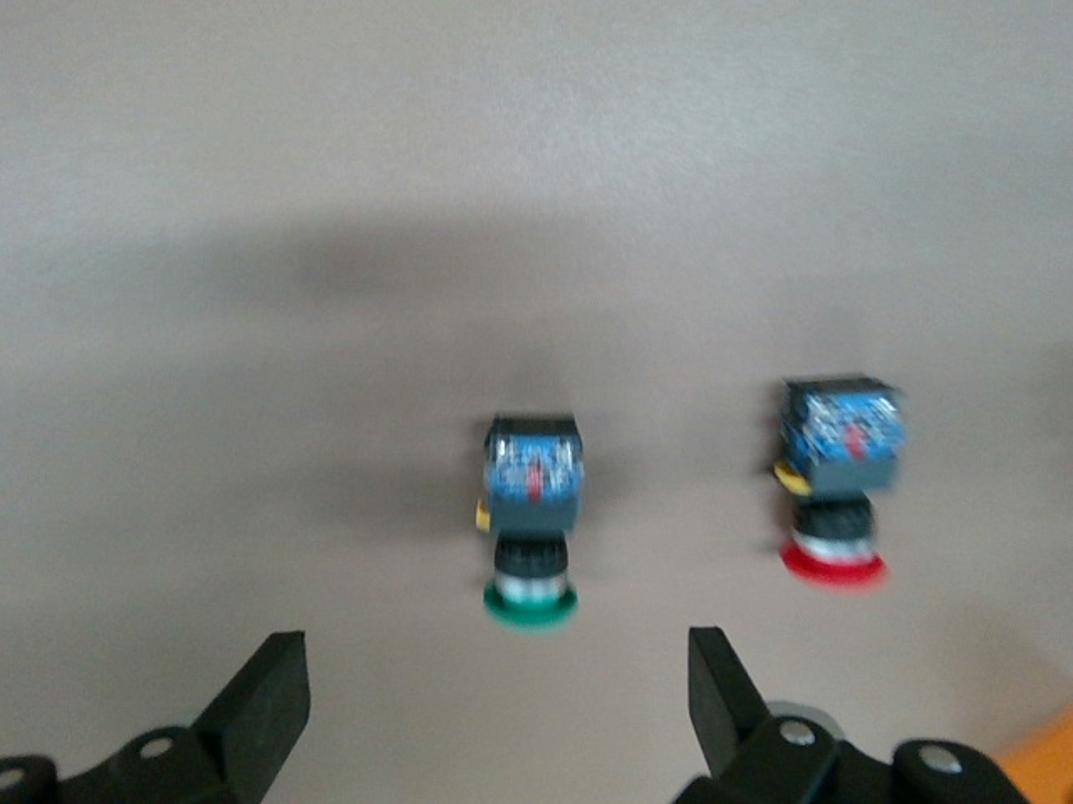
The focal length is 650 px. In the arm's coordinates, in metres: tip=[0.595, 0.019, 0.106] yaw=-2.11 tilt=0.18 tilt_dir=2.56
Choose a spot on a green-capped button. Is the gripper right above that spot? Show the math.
Green-capped button: pixel (533, 525)
Spot straight below the gripper: (510, 507)
Offset right in the picture ≈ 0.010 m
Offset up in the picture ≈ -0.008 m
Picture right, in the arm's axes = (cos(yaw), sin(yaw)) = (cos(-2.11), sin(-2.11)) = (-0.513, -0.858)
Picture up, in the arm's axes = (-sin(yaw), cos(yaw)) = (0.858, -0.513)
Move = offset right * picture right + offset up * picture up = 0.010 * (-0.513, -0.858) + (-0.008) * (0.858, -0.513) = (-0.012, -0.004) m
Target = tip + move = (0.595, 0.019) + (-0.012, -0.004) = (0.583, 0.015) m
Distance to move = sqrt((-0.012)^2 + (-0.004)^2) = 0.013 m
Lined up (within 0.02 m)? 0.013 < 0.02, so yes
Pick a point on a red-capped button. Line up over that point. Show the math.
Red-capped button: pixel (837, 486)
Spot straight below the gripper: (510, 507)
Offset right in the picture ≈ 0.119 m
Offset up in the picture ≈ 0.007 m
Picture right, in the arm's axes = (cos(yaw), sin(yaw)) = (cos(-2.11), sin(-2.11)) = (-0.513, -0.858)
Picture up, in the arm's axes = (-sin(yaw), cos(yaw)) = (0.858, -0.513)
Move = offset right * picture right + offset up * picture up = 0.119 * (-0.513, -0.858) + 0.007 * (0.858, -0.513) = (-0.055, -0.106) m
Target = tip + move = (0.595, 0.019) + (-0.055, -0.106) = (0.540, -0.087) m
Distance to move = sqrt((-0.055)^2 + (-0.106)^2) = 0.119 m
Already lined up (within 0.02 m)? 0.119 >= 0.02, so no
